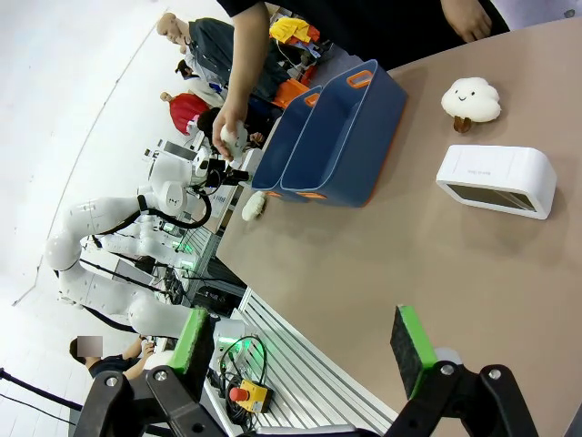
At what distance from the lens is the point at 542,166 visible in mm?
246

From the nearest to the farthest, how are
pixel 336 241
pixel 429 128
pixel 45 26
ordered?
pixel 429 128 → pixel 336 241 → pixel 45 26

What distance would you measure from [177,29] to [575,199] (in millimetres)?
2436

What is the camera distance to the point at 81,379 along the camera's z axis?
13.620ft

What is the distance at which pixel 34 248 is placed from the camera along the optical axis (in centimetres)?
429.6

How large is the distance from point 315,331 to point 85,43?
5683 mm

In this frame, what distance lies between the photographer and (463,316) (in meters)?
0.332

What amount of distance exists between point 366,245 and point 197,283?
2033mm

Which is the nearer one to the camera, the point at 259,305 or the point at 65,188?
the point at 259,305

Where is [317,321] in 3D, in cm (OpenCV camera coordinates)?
(4.5, 16.8, 55.5)

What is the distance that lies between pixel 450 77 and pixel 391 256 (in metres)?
0.329

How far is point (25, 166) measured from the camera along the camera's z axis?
13.050 feet

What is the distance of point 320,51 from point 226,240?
390.5 centimetres

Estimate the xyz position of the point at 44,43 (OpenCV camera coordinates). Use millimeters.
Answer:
(-3968, -2910, 3591)

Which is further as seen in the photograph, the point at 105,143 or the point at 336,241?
the point at 105,143

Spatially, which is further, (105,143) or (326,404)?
(105,143)

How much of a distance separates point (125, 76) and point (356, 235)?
5.371 metres

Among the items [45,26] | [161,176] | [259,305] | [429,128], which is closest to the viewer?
[429,128]

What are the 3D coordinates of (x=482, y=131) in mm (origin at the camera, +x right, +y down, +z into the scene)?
(266, -130, 394)

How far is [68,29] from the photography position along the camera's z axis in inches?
147.14

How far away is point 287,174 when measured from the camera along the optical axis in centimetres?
69.0

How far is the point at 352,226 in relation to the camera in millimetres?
584

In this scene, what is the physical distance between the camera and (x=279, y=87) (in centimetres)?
232.4
